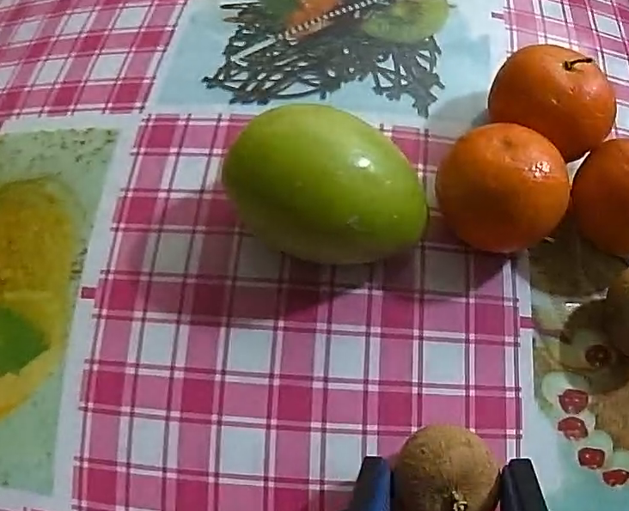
Does the camera see the brown kiwi at 447,478 from a shorter distance than the green mango at 321,183?
Answer:
Yep
Does the camera see point 577,281 from a shorter distance than point 424,447?
Answer:
Nope
Does the camera see point 181,386 from a shorter distance than point 533,33?
Answer:
Yep
Give me the range from the camera to point 215,489.
Answer:
Point 215,489 sits 12.6cm from the camera.
Taking depth into account, what's the distance between point 181,386 and the green mango at 321,183?
Answer:
As the crow flies, point 181,386 to the green mango at 321,183 is 6.5cm.
Looking at this photo, what's the depth of point 583,472?
Answer:
Seen from the camera, point 583,472 lies at a depth of 12.4cm.
For this image, determine the depth of point 535,132.
Answer:
Point 535,132 appears at a camera distance of 13.5cm.
